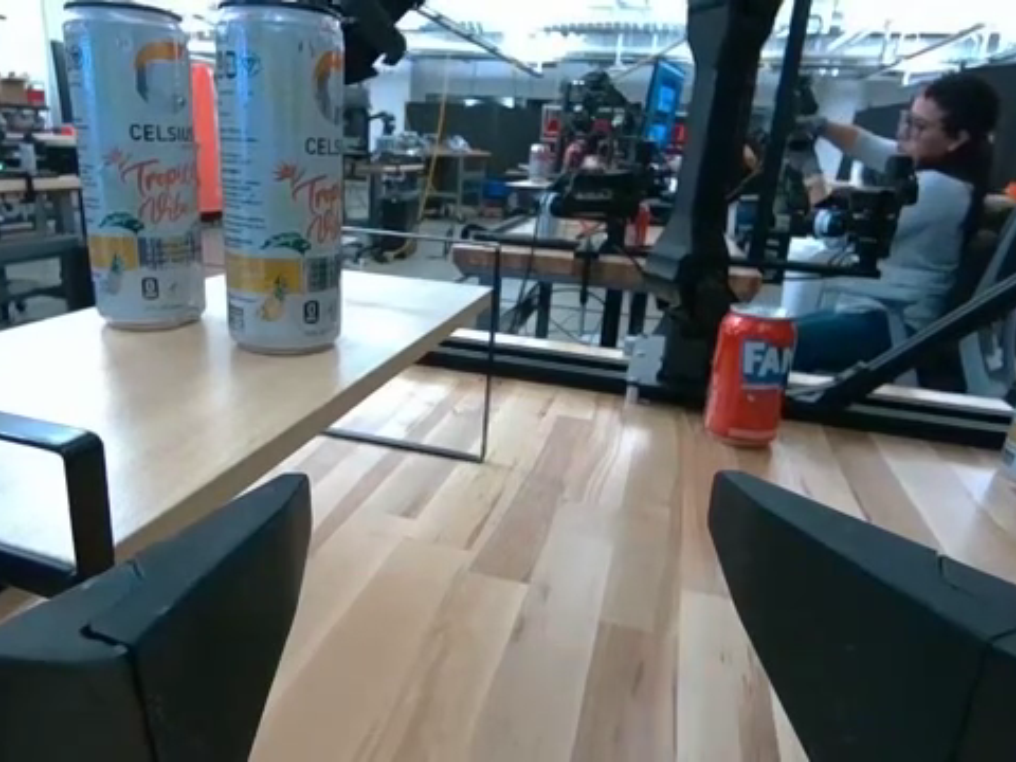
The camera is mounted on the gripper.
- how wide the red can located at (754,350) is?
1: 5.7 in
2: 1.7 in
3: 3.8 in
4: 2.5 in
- 4
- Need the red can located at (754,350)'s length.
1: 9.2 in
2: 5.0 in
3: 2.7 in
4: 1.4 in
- 2
